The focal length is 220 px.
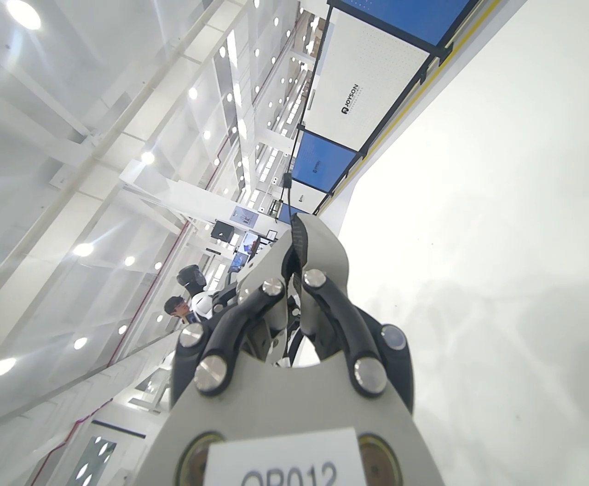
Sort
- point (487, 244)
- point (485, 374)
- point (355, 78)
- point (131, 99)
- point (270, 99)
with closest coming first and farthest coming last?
point (485, 374) → point (487, 244) → point (355, 78) → point (131, 99) → point (270, 99)

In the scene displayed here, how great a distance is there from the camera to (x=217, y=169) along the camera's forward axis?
682.7 cm

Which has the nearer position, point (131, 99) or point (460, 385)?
point (460, 385)

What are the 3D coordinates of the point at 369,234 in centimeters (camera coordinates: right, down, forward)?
(14.9, 0.4, 43.2)

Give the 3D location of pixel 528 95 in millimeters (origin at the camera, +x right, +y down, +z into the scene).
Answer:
(224, -132, 201)

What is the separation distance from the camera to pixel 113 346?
5.936 meters

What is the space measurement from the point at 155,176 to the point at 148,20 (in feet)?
10.299

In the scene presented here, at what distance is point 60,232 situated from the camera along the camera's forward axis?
3811 mm

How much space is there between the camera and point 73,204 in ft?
12.961

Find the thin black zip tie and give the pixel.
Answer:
[288, 183]

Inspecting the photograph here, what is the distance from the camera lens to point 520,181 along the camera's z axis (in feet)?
0.589

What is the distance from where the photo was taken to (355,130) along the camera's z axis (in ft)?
9.083

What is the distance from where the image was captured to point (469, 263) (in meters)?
0.197

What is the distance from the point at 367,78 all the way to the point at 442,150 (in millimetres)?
2433

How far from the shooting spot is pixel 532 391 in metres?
0.125

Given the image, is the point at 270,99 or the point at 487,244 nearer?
the point at 487,244

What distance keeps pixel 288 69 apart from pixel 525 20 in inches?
337.40

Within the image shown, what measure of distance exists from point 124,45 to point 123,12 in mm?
511

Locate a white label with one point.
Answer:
[283,455]
